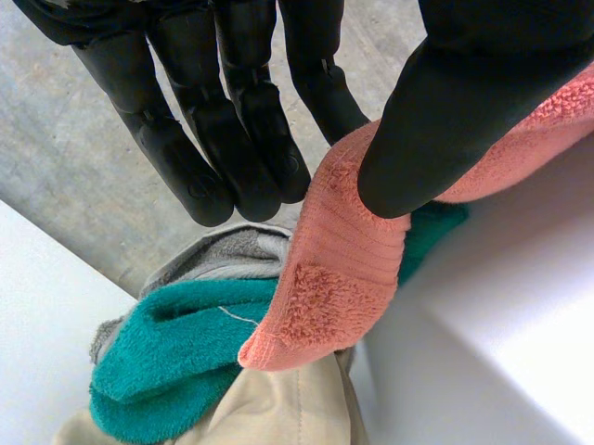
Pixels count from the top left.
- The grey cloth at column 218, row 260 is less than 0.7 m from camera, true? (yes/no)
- Yes.
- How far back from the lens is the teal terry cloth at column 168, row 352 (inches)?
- About 9.0 in.
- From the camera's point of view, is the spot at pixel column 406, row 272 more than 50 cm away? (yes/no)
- No.
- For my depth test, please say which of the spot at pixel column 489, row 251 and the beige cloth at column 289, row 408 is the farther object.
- The spot at pixel column 489, row 251.
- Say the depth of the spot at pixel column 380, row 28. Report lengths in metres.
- About 0.586 m.
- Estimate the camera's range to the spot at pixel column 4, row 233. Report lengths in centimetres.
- About 50.2 cm.
